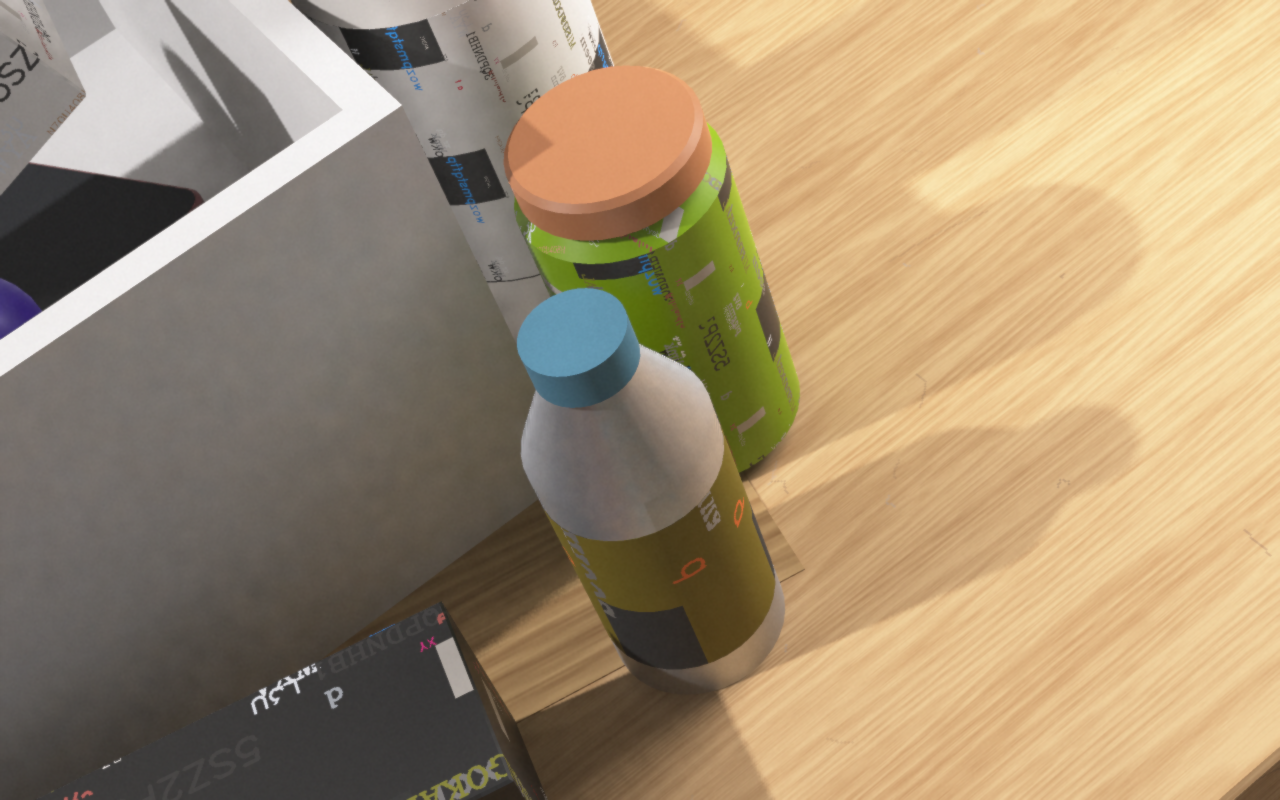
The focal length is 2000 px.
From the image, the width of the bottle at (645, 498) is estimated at 53 mm.
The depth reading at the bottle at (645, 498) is 535 mm.
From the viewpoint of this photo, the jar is 569 mm away.
